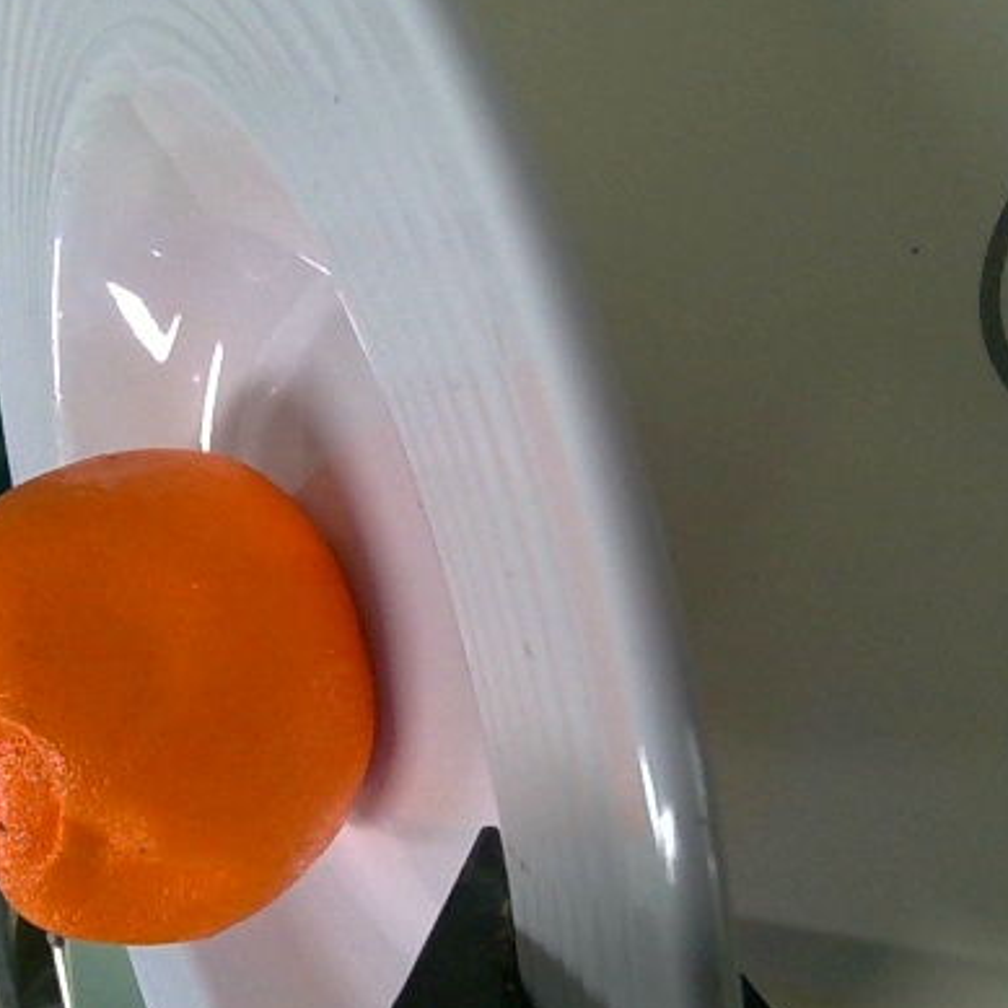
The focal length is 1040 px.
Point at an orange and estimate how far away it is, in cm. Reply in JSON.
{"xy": [154, 654], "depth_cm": 12.7}
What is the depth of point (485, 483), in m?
0.07
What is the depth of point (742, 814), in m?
0.15
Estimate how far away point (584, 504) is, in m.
0.06
